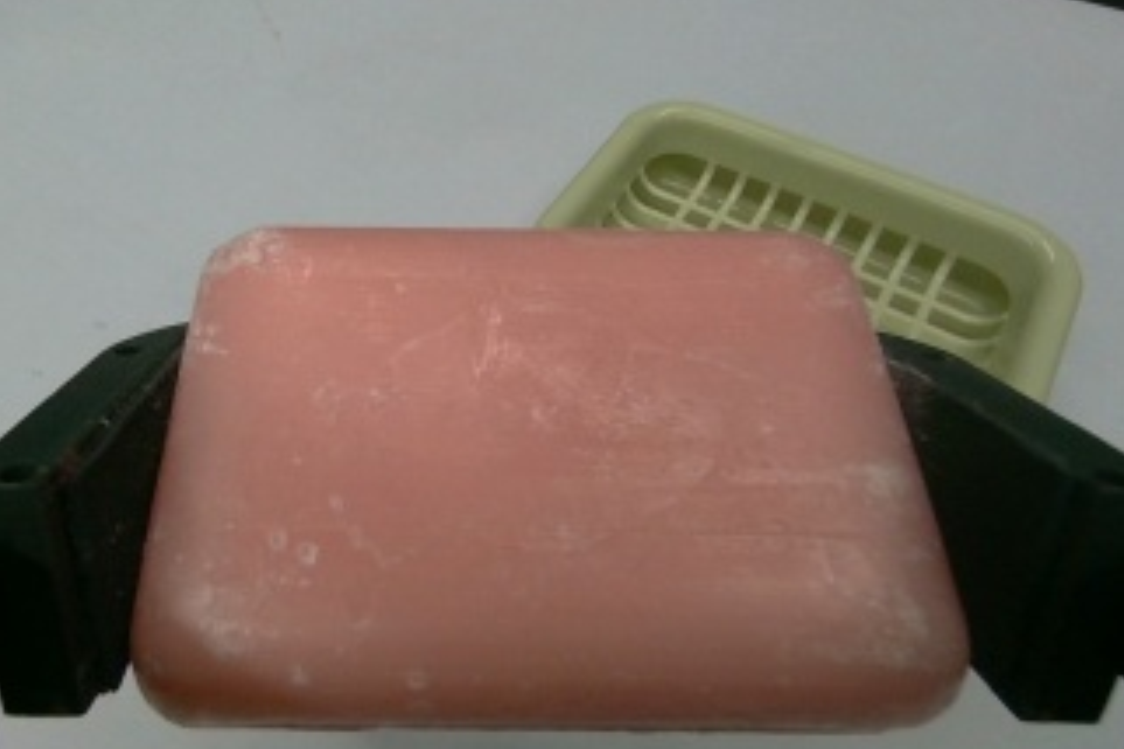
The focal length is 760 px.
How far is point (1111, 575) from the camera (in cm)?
6.3
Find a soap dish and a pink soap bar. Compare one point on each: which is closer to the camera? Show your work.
Soap dish: at (968, 274), depth ≈ 20.2 cm
Pink soap bar: at (544, 505), depth ≈ 6.8 cm
Compare the depths: 6.8 < 20.2
Answer: pink soap bar
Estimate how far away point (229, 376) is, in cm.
7.6
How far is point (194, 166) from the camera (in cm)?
27.3
